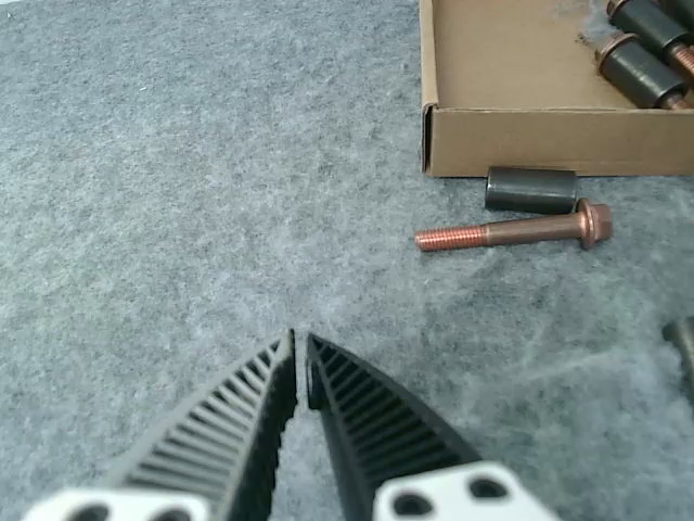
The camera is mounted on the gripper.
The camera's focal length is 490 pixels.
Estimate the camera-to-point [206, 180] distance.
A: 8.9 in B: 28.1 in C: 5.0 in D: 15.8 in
A
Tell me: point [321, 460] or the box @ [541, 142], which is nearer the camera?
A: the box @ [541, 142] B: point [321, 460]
B
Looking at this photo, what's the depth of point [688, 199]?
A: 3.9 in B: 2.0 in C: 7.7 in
C
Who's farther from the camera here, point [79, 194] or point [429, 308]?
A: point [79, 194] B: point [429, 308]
A
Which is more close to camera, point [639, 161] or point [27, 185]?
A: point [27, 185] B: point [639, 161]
B
